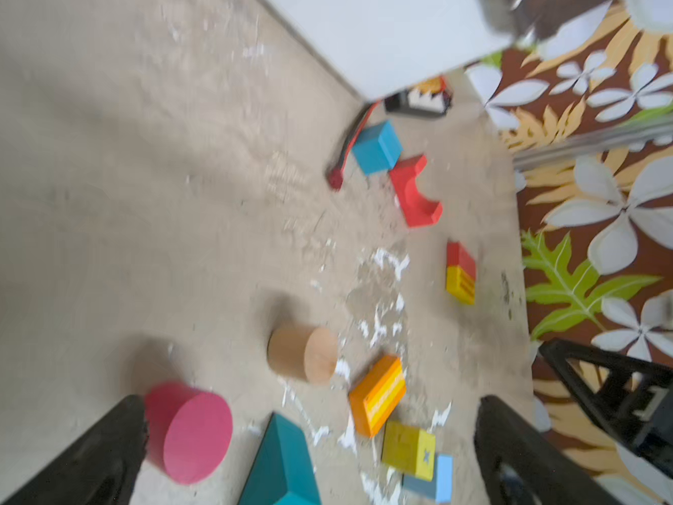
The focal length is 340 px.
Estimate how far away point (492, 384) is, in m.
0.482
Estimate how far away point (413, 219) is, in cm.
34.5
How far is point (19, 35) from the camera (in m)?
0.129
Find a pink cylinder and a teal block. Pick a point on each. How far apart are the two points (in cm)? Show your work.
Pink cylinder: pixel (190, 431), depth: about 12.8 cm
Teal block: pixel (279, 476), depth: about 16.6 cm
Difference across the image: about 5.2 cm
Depth difference = 16.6 - 12.8 = 3.8 cm
Straight-line distance = sqrt(difference across the image^2 + depth difference^2) = sqrt(5.2^2 + 3.8^2) = 6.4 cm
